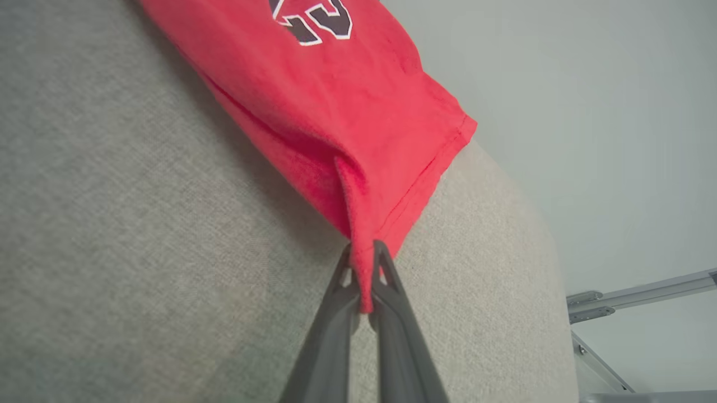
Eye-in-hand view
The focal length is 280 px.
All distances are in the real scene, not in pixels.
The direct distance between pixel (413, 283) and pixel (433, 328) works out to 2.9 centimeters.
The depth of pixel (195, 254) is 10.8 centimeters.
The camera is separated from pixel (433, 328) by 16.3 centimeters.
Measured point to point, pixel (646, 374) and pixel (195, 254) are 139.7 centimeters apart.
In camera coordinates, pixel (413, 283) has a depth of 16.7 centimeters.
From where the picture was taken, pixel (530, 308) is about 24.5 centimeters away.
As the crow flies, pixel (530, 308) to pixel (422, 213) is 14.4 centimeters.
